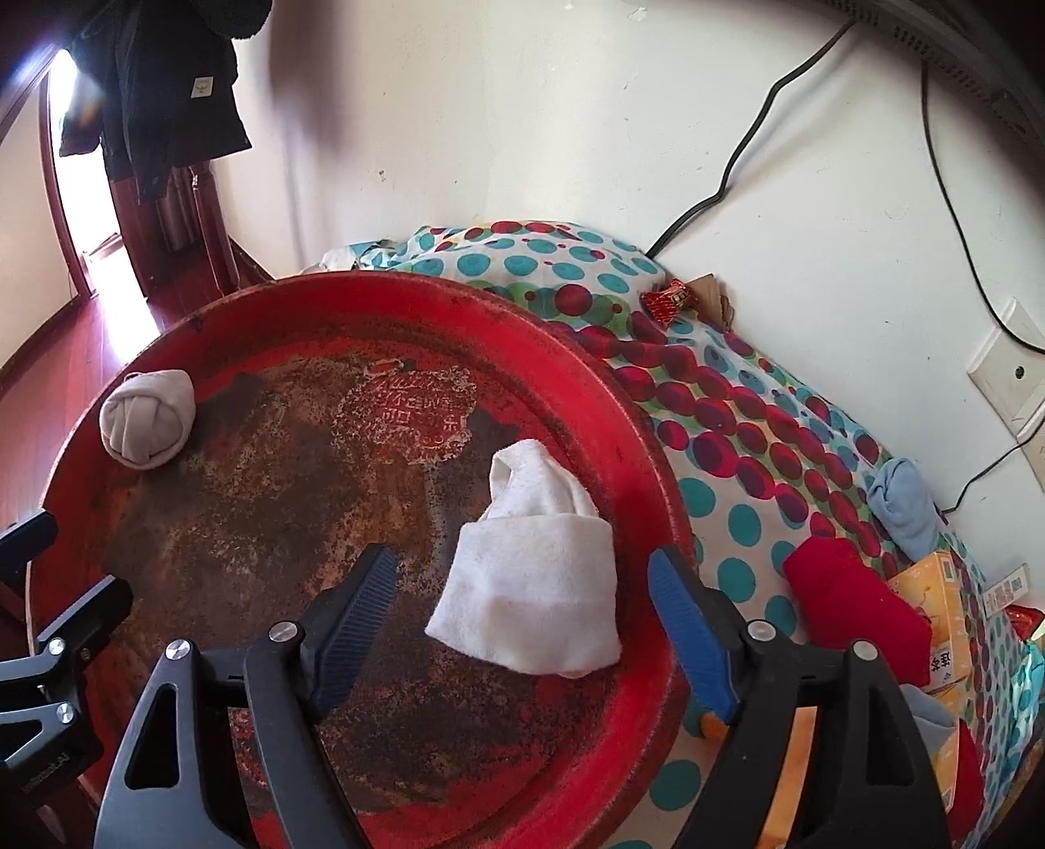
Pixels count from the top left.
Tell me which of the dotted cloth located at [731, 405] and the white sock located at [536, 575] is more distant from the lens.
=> dotted cloth
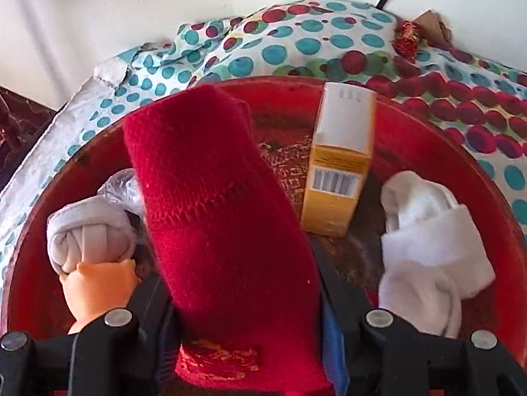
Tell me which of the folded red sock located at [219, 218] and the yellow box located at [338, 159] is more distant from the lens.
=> yellow box
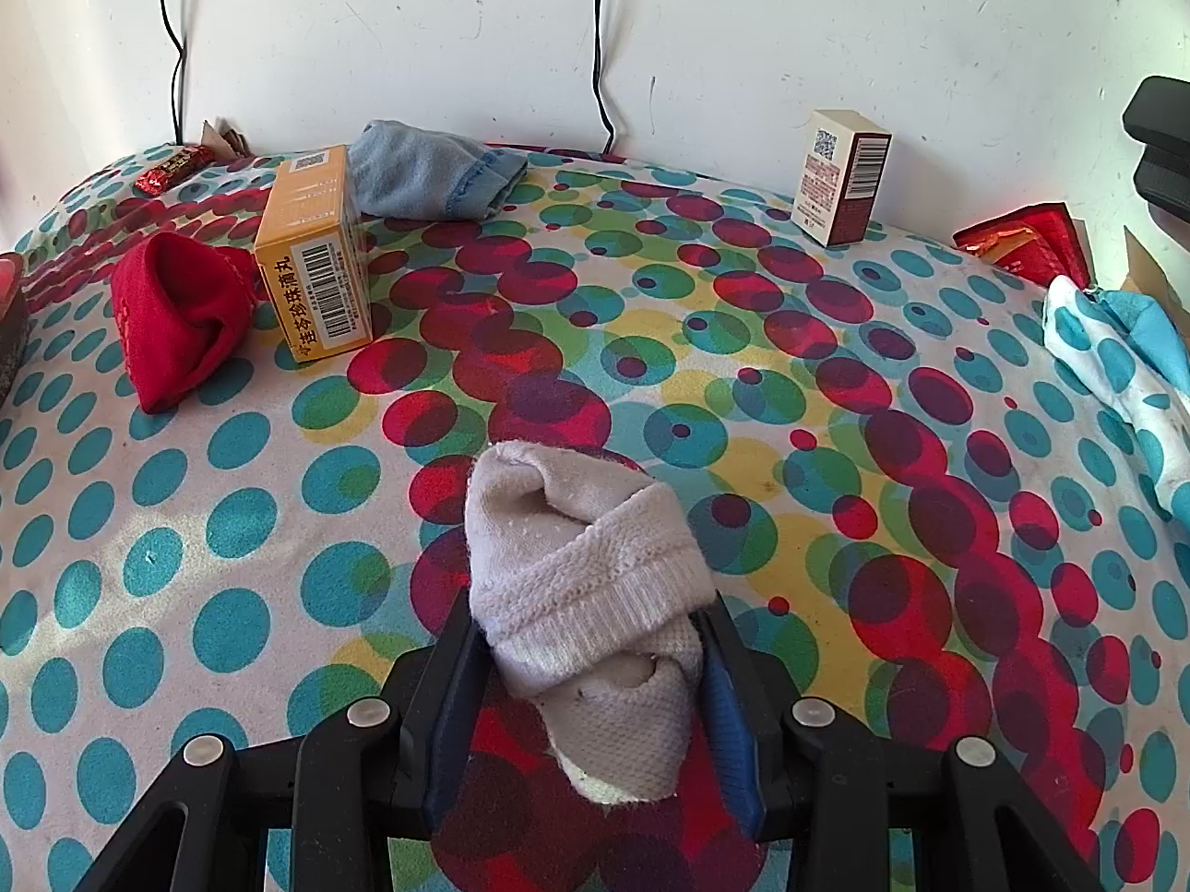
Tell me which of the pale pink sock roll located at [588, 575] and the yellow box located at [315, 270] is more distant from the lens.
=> yellow box
